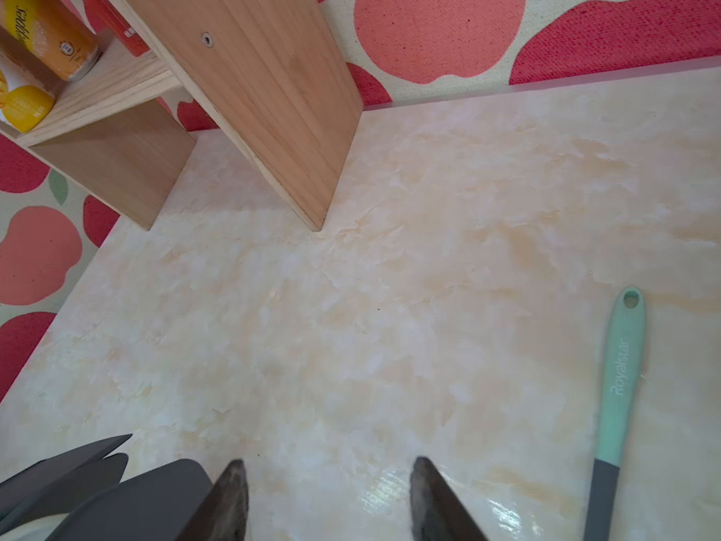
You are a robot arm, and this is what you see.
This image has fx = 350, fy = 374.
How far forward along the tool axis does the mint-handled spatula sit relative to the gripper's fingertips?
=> 13.6 centimeters.
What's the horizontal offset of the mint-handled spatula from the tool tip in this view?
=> Right 19.9 centimeters.
